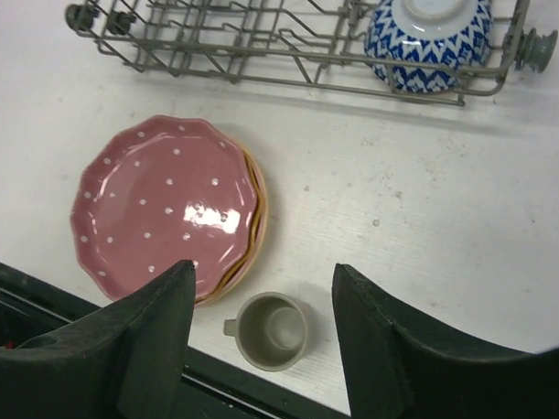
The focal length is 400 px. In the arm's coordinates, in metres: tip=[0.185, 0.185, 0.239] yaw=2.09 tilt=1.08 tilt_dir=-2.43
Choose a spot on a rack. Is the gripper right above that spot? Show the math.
Rack: pixel (274, 38)
Spot straight below the gripper: (354, 280)
Gap right in the picture ≈ -0.081 m
Gap up in the picture ≈ 0.274 m
Picture right, in the arm's axes = (cos(yaw), sin(yaw)) = (cos(2.09), sin(2.09)) = (-0.496, 0.868)
Picture up, in the arm's axes = (-sin(yaw), cos(yaw)) = (-0.868, -0.496)
Move = gap right × picture right + gap up × picture up = -0.081 × (-0.496, 0.868) + 0.274 × (-0.868, -0.496) = (-0.198, -0.206) m
Goal = tip + move = (0.185, 0.185) + (-0.198, -0.206) = (-0.013, -0.021) m
Distance to move = √((-0.198)² + (-0.206)²) = 0.286 m
Lined up (within 0.02 m)? 0.286 ≥ 0.02, so no
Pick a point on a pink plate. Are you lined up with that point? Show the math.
Pink plate: pixel (166, 201)
Spot straight below the gripper: (354, 280)
Gap right in the picture ≈ -0.181 m
Gap up in the picture ≈ 0.080 m
Picture right, in the arm's axes = (cos(yaw), sin(yaw)) = (cos(2.09), sin(2.09)) = (-0.496, 0.868)
Picture up, in the arm's axes = (-sin(yaw), cos(yaw)) = (-0.868, -0.496)
Move = gap right × picture right + gap up × picture up = -0.181 × (-0.496, 0.868) + 0.080 × (-0.868, -0.496) = (0.020, -0.197) m
Goal = tip + move = (0.185, 0.185) + (0.020, -0.197) = (0.205, -0.012) m
Distance to move = √(0.020² + (-0.197)²) = 0.198 m
Lined up (within 0.02 m)? 0.198 ≥ 0.02, so no
